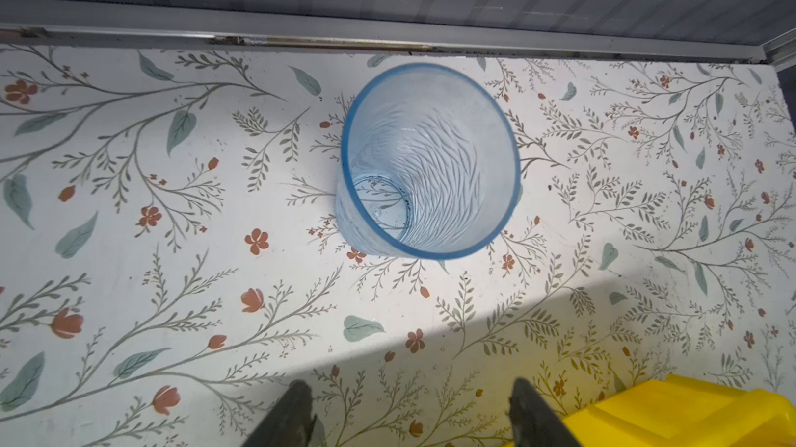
Starting from the centre of the picture, which direction leads away from the shallow yellow plastic bin at (683,439), right or left? left
Is the shallow yellow plastic bin at (683,439) closer to the image's right edge than to its left edge? yes
